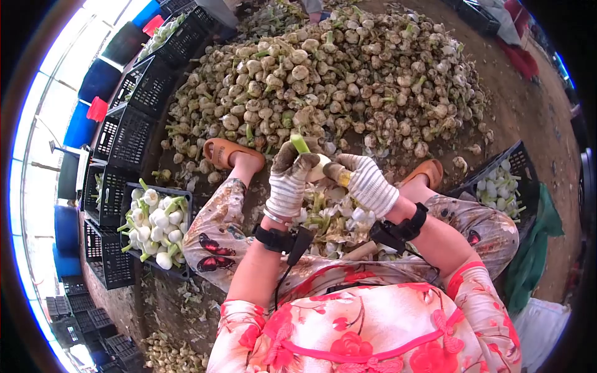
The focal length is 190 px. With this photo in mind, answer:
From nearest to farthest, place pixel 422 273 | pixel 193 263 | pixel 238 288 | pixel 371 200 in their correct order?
pixel 371 200
pixel 238 288
pixel 422 273
pixel 193 263

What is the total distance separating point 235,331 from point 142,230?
0.555 meters

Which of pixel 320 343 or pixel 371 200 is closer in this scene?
pixel 320 343

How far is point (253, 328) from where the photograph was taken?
223 millimetres

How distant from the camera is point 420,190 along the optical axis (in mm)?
520

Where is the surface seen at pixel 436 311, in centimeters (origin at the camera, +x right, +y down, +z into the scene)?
(15.4, 13.3, 15.1)

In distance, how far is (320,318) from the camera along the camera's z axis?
0.651ft

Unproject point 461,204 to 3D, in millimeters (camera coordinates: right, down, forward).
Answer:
(425, 18, 384)

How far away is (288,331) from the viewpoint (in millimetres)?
189

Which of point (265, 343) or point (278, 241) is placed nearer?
point (265, 343)

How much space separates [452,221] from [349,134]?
0.489m

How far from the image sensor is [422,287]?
19.8 cm

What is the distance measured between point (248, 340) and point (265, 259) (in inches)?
5.36

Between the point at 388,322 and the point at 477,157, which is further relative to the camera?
the point at 477,157

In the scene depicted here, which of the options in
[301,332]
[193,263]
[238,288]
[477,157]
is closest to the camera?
[301,332]

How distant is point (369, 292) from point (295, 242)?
0.152 metres

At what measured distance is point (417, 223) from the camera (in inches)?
9.70

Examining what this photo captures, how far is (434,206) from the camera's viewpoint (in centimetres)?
46.4

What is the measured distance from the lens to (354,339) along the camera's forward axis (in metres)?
0.166

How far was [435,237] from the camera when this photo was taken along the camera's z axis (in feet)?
0.776

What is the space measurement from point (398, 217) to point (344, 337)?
18.2 centimetres

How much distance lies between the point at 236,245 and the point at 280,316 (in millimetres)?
216

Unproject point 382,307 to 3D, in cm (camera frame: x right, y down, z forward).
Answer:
(9.6, 13.3, 19.0)
